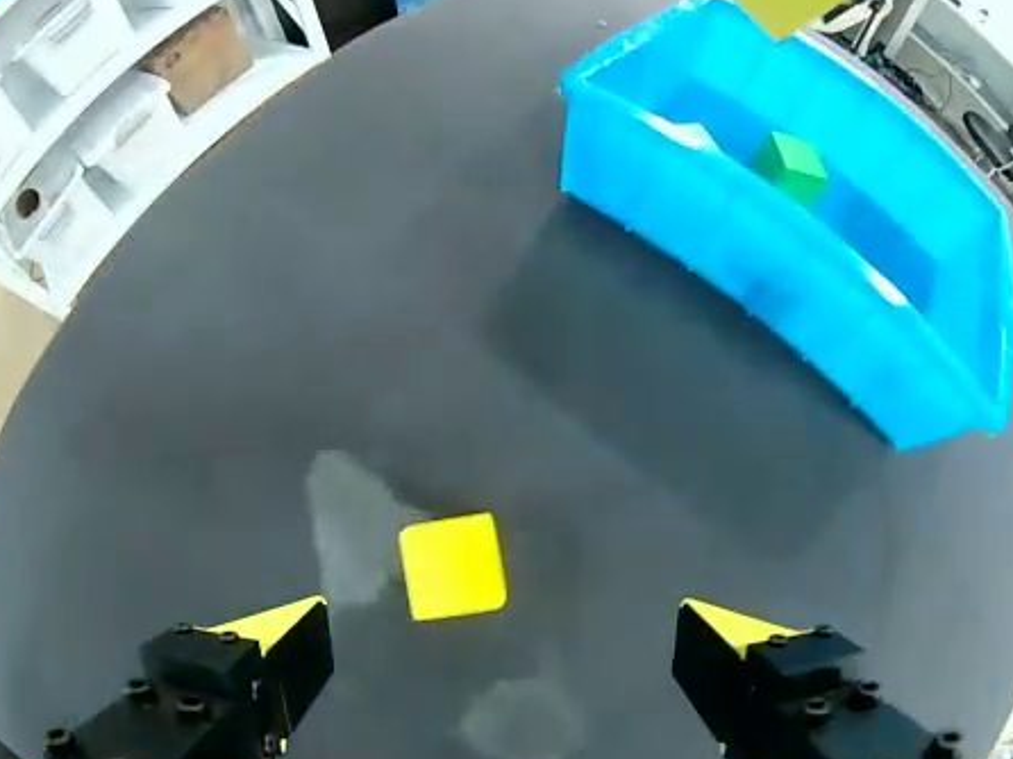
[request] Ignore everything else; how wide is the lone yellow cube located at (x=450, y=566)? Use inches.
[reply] 1.3 in.
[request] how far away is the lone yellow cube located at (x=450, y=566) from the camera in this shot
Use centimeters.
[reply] 15.0 cm.
